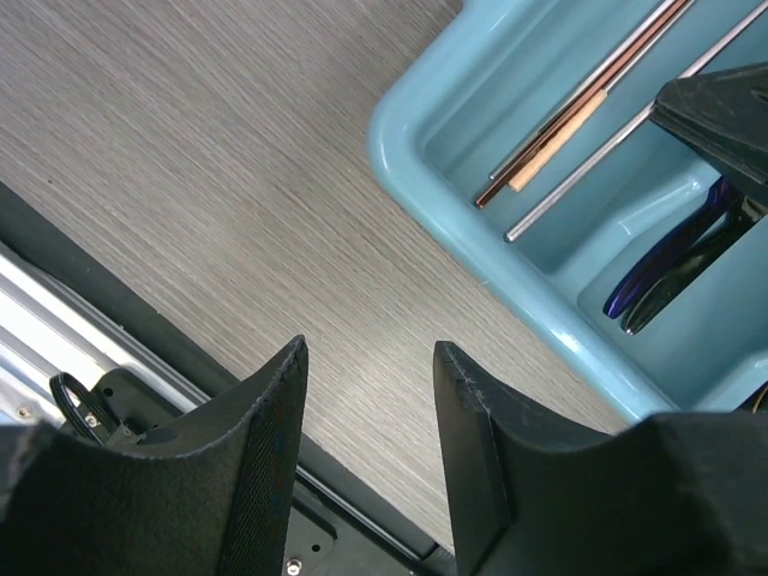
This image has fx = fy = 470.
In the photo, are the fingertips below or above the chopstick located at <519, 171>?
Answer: Below
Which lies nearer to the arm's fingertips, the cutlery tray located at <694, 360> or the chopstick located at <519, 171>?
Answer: The chopstick
